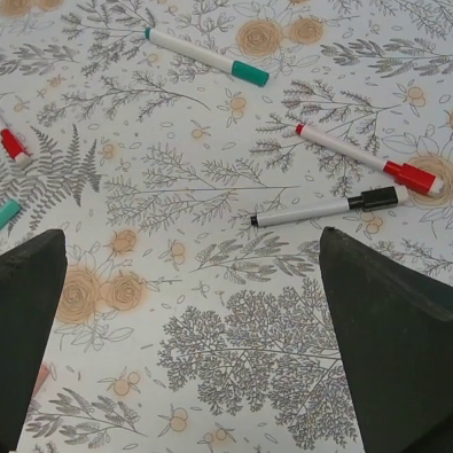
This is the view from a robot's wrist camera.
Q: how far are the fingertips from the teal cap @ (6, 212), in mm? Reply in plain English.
The gap from the gripper tips to the teal cap @ (6, 212) is around 281 millimeters.
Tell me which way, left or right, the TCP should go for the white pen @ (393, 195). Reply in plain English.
For alignment with the white pen @ (393, 195), the direction of travel is right.
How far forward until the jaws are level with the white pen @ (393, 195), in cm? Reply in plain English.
In the gripper's forward direction, the gap from the tips to the white pen @ (393, 195) measures 11.5 centimeters.
